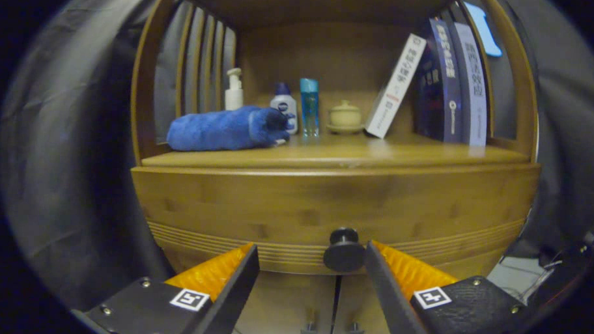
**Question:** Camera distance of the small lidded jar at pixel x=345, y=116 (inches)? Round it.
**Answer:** Approximately 16 in.

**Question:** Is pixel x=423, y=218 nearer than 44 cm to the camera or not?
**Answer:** Yes.

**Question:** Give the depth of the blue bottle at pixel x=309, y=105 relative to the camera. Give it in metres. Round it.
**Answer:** Approximately 0.44 m.

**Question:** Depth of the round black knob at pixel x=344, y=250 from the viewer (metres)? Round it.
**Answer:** Approximately 0.16 m.

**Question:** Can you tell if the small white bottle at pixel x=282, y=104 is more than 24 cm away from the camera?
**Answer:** Yes.

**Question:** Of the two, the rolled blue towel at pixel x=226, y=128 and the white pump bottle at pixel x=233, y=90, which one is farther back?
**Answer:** The white pump bottle.

